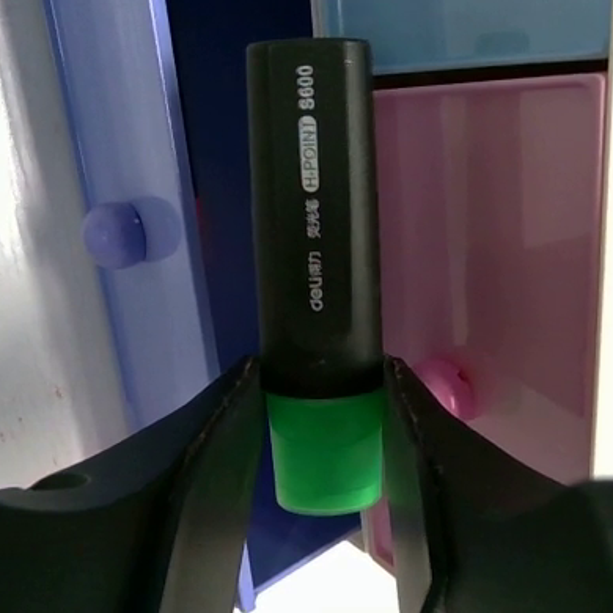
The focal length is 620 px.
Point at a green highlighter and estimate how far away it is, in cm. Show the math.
Pixel: (310, 84)
Edge pixels: (307, 40), (329, 514)
Apparent size = √((329 − 307)² + (514 − 40)²) = 475 px
Actual size ≈ 10.3 cm
Depth = focal length × actual size / apparent size = 620 × 10.3 / 475 = 13.4 cm
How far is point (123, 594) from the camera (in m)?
0.061
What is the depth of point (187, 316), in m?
0.160
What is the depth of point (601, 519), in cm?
3.3
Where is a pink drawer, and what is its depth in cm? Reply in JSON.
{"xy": [489, 165], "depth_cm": 12.3}
